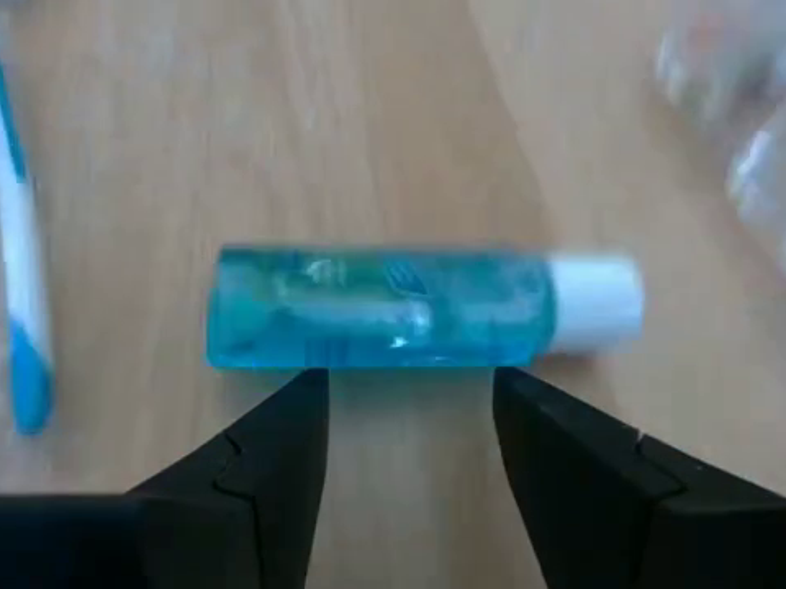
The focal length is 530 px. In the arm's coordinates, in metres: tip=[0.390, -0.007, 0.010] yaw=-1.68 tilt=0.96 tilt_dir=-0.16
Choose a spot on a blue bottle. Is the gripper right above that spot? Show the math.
Blue bottle: pixel (382, 308)
Spot straight below the gripper: (410, 386)
Gap right in the picture ≈ -0.007 m
Gap up in the picture ≈ 0.010 m
Picture right, in the arm's axes = (cos(yaw), sin(yaw)) = (cos(-1.68), sin(-1.68)) = (-0.109, -0.994)
Picture up, in the arm's axes = (-sin(yaw), cos(yaw)) = (0.994, -0.109)
Move = gap right × picture right + gap up × picture up = -0.007 × (-0.109, -0.994) + 0.010 × (0.994, -0.109) = (0.011, 0.006) m
Goal = tip + move = (0.390, -0.007) + (0.011, 0.006) = (0.401, -0.001) m
Length of the move = √(0.011² + 0.006²) = 0.013 m
Lined up (within 0.02 m)? 0.013 < 0.02, so yes
